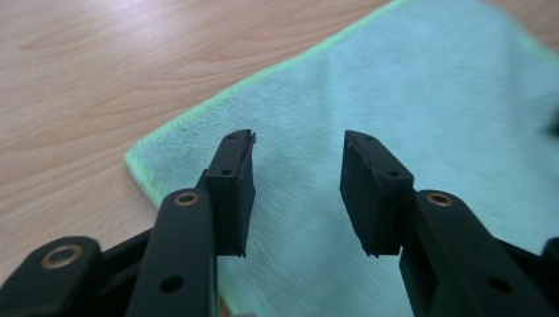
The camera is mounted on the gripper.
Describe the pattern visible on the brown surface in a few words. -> light wood grain
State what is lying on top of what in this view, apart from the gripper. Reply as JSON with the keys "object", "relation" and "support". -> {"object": "cloth", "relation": "on", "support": "table"}
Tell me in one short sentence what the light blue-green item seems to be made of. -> It seems to be made of soft, towel-like fabric.
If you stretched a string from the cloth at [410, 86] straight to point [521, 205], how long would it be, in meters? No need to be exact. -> 0.08 meters.
